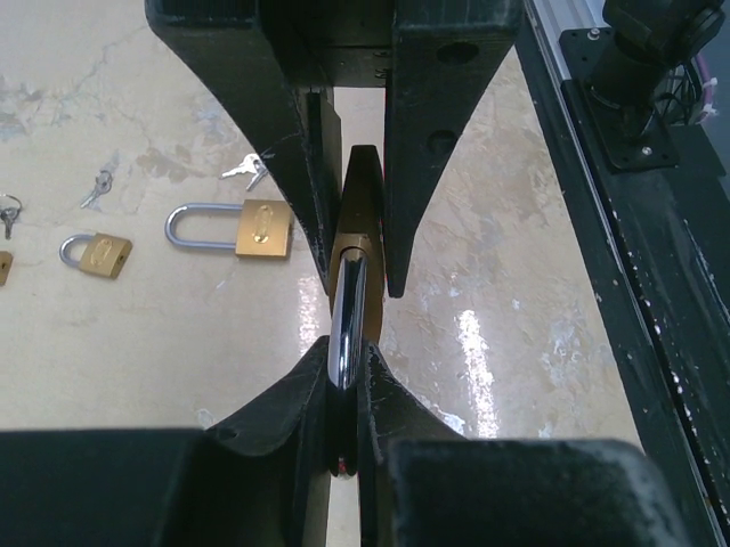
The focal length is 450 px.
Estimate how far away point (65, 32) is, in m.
0.518
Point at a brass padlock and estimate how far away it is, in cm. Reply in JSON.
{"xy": [6, 259], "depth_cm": 38.5}
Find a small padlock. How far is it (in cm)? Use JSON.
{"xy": [107, 251], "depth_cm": 38.5}
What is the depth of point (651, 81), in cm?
42.9
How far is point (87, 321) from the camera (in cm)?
36.9
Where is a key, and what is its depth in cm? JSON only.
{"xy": [103, 187], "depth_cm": 42.5}
